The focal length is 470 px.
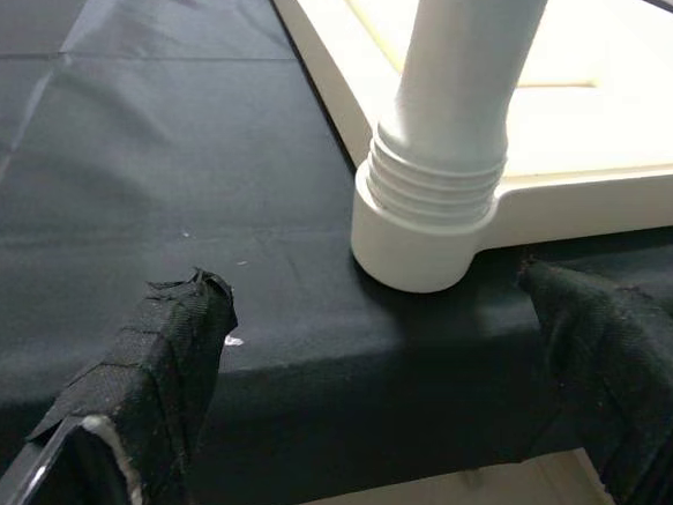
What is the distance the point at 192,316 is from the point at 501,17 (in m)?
0.117

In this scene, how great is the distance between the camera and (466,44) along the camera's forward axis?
13.6 centimetres

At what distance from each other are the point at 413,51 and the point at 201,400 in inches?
4.77

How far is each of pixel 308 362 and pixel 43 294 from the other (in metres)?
0.108

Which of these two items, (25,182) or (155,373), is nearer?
(155,373)

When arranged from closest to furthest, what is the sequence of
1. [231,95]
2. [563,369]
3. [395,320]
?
[563,369], [395,320], [231,95]

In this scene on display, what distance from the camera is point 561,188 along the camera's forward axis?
0.199 m

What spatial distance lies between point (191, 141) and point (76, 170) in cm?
6.2

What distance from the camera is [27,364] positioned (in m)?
0.163

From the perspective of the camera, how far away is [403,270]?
0.185 metres

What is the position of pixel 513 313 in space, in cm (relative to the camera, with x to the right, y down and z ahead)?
(7.4, 2.6, 19.3)

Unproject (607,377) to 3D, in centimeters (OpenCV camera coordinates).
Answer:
(4.4, 2.0, 7.4)

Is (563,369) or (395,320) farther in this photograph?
(395,320)

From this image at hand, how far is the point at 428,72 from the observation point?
14.5cm

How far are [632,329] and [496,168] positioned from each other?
3.97 inches

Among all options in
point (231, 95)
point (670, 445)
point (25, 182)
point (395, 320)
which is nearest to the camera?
point (670, 445)

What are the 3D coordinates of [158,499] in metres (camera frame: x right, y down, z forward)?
(-0.027, 0.038, 0.071)

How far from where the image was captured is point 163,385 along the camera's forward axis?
0.070 meters

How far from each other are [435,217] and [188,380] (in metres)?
0.116

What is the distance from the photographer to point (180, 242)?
0.211 metres

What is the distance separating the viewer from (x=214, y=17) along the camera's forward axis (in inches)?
16.26

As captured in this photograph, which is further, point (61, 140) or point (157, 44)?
point (157, 44)

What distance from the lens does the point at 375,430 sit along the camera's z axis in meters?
0.193
